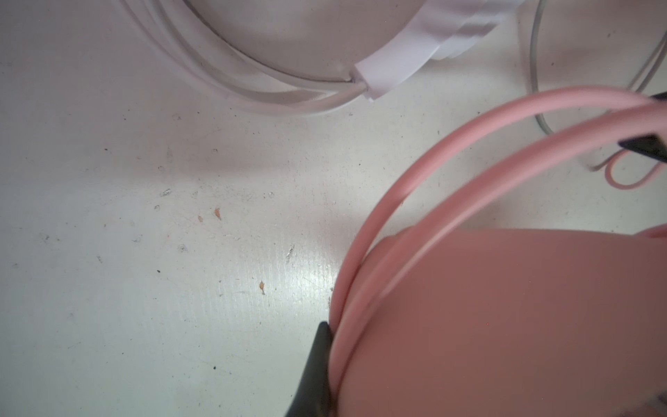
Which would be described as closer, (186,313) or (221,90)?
(221,90)

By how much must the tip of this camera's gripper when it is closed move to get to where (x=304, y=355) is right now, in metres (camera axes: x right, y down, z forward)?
(-0.026, 0.073, 0.112)

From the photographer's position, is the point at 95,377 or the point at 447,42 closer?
the point at 447,42

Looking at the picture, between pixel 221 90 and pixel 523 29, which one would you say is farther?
pixel 523 29

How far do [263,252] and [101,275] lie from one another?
11.1 centimetres

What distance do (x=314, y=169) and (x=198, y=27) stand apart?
10.8 centimetres

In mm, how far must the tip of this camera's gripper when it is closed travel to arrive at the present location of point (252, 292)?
113

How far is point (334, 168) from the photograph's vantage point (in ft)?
0.575

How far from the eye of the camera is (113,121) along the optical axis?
0.480 ft

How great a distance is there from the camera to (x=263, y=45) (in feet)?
0.495

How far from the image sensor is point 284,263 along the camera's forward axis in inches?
7.28

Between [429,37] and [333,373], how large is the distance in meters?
0.133

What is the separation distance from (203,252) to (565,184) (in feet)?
1.031

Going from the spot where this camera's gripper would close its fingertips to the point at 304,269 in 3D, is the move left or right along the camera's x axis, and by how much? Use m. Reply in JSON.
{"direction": "left", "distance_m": 0.024}

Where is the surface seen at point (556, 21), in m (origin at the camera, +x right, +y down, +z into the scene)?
(0.171, -0.132, 0.179)

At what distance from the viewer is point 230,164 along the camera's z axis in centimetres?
16.3

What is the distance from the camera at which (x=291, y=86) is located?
0.158 metres

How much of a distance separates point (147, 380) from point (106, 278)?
0.283ft

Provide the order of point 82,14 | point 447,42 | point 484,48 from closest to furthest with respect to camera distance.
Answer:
point 447,42 < point 82,14 < point 484,48

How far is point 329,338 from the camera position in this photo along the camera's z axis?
0.083 m

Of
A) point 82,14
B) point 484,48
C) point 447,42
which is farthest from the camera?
point 484,48

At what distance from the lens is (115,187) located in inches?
6.08

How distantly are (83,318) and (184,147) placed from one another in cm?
14.0

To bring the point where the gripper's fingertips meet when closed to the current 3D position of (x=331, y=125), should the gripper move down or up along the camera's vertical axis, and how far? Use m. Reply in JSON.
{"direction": "up", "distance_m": 0.105}

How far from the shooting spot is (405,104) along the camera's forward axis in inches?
6.84

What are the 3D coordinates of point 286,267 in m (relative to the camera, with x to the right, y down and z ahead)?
(-0.039, 0.047, 0.186)

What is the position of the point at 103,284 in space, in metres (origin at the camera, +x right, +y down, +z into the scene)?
(-0.165, 0.053, 0.166)
